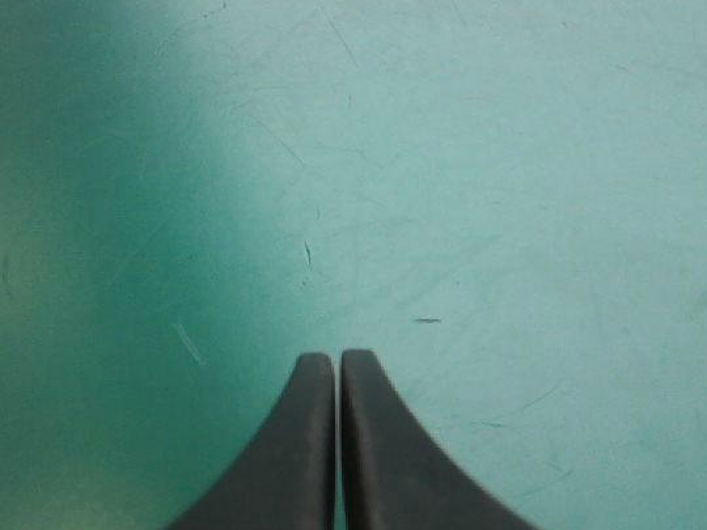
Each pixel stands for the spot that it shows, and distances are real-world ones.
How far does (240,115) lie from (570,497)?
0.185m

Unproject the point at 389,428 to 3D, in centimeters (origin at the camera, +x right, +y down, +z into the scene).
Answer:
(0.5, 2.2, 8.9)

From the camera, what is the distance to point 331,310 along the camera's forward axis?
23.5 centimetres

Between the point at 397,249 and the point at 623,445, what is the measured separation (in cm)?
9.9

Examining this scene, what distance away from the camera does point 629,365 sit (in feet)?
0.744

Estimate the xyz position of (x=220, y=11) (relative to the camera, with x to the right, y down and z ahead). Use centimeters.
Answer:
(-5.9, -11.4, 28.3)

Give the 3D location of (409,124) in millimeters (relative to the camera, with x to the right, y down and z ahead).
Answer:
(23, -57, 261)

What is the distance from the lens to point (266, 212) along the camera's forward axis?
9.79 inches

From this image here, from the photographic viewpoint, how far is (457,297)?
236 mm

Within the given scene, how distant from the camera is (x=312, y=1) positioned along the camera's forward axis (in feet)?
0.930

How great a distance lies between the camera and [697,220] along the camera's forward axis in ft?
0.801

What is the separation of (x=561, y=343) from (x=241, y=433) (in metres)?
0.114

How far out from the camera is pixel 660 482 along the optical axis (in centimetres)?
21.5

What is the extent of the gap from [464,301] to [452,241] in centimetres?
2.4

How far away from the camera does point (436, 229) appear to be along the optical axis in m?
0.245

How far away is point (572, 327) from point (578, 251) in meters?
0.029

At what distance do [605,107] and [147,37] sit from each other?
0.643ft

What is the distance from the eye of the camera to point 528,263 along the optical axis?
0.240 m
